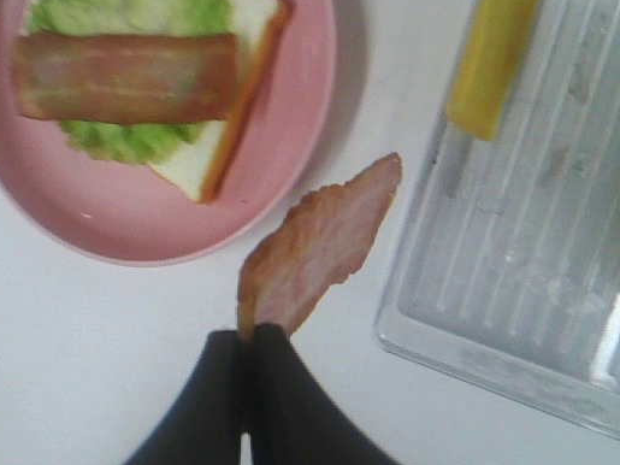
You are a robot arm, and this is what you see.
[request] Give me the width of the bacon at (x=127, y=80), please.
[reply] roughly 4.3 centimeters
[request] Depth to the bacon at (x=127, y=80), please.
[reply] roughly 30.0 centimeters
